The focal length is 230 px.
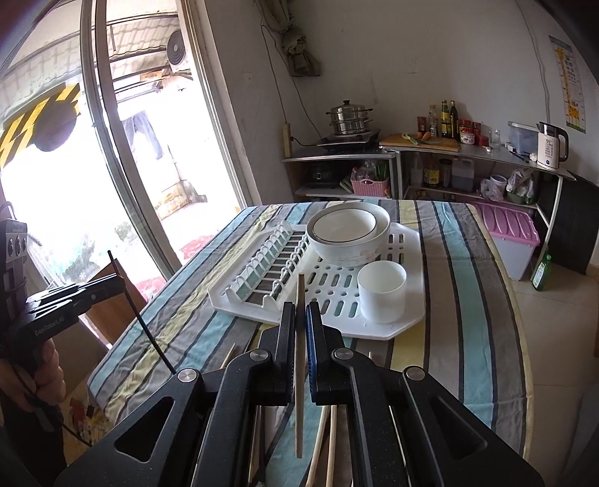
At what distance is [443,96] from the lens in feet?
3.288

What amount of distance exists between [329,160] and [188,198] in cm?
303.7

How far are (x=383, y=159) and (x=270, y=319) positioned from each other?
107.8cm

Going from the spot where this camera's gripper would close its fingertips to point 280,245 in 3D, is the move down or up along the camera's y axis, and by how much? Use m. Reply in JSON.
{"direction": "up", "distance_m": 0.049}

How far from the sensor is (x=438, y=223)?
1.528ft

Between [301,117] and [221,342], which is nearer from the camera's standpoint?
[221,342]

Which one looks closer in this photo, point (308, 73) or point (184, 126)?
point (308, 73)

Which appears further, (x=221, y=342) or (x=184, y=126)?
(x=184, y=126)

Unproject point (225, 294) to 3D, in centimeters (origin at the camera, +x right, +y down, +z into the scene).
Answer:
(-14.0, 8.3, 42.7)

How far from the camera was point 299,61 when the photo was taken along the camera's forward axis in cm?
126.3

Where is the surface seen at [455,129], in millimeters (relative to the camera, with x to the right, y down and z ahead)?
(998, -770, 1053)

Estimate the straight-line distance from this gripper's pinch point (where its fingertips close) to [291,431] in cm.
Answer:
19.0

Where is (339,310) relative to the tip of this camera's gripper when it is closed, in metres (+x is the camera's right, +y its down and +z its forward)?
(0.063, 0.054, 0.213)

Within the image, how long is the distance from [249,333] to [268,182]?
1.194 metres

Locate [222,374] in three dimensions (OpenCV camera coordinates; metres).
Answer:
(-0.027, 0.045, 0.073)

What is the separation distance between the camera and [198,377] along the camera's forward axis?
0.214 feet

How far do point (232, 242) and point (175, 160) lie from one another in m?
3.005

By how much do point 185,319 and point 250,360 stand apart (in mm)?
400

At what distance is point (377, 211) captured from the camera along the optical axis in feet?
1.356

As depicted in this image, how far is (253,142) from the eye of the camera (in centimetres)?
123.1

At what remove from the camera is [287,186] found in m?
1.541

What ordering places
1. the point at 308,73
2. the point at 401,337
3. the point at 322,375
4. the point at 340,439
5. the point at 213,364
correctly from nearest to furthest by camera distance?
1. the point at 322,375
2. the point at 340,439
3. the point at 401,337
4. the point at 213,364
5. the point at 308,73

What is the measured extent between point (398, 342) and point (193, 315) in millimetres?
366

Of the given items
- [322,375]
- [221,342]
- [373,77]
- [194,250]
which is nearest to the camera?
[322,375]

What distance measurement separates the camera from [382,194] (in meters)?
1.236

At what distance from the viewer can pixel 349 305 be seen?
0.344 meters

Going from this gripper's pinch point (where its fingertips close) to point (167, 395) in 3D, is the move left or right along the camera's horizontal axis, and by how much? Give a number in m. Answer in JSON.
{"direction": "left", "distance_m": 0.042}
